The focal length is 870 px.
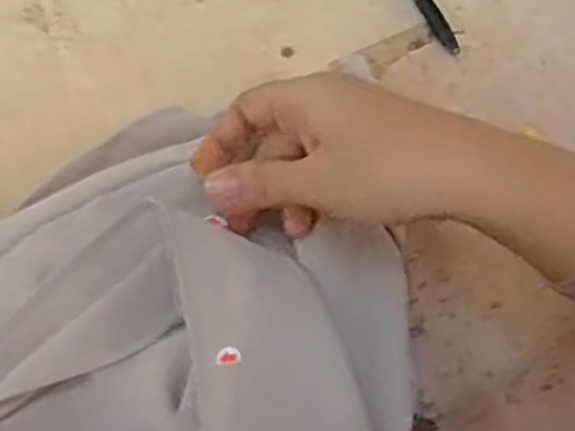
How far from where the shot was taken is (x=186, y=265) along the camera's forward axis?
365 mm

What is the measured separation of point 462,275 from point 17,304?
21.0cm

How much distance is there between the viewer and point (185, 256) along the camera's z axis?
0.367m

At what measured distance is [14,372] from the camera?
14.79 inches

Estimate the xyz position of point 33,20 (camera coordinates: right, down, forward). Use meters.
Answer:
(-0.150, -0.116, 0.532)

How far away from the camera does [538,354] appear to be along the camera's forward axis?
419mm

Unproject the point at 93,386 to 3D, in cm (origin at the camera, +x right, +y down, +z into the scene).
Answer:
(-8.0, 7.1, 37.2)

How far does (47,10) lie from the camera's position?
0.538 meters

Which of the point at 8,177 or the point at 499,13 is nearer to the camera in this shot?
the point at 8,177

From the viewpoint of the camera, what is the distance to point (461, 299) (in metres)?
0.431

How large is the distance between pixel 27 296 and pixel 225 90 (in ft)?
0.548

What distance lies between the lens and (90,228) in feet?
1.322

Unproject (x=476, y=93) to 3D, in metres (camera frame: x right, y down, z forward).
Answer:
(0.110, -0.070, 0.493)

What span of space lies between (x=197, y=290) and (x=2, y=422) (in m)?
0.100

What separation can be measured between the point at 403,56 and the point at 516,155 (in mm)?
190

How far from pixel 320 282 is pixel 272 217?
39mm

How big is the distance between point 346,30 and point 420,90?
6.2 centimetres

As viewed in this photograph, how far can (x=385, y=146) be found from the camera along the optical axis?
1.100 feet

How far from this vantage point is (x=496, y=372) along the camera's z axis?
416 millimetres
